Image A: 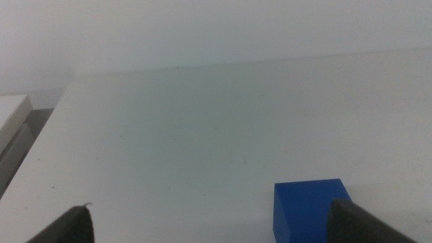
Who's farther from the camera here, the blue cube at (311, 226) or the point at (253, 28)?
point at (253, 28)
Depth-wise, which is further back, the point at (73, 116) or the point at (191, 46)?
point at (191, 46)
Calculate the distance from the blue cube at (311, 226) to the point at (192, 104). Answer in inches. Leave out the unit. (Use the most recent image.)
11.7
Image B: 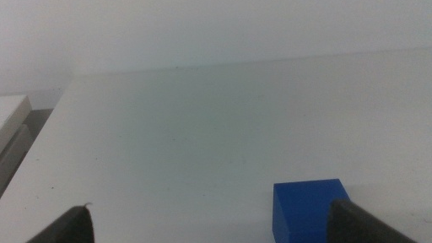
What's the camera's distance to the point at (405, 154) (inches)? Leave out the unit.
15.8
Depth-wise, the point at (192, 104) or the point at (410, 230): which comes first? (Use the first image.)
point at (410, 230)
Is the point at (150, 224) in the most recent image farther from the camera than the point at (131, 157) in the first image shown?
No
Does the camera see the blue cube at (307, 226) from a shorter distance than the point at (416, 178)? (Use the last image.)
Yes
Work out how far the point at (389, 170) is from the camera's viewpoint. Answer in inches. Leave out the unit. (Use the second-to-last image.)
14.9
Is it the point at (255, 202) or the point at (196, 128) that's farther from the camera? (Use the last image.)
point at (196, 128)
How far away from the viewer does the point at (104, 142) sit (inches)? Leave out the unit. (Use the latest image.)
18.0
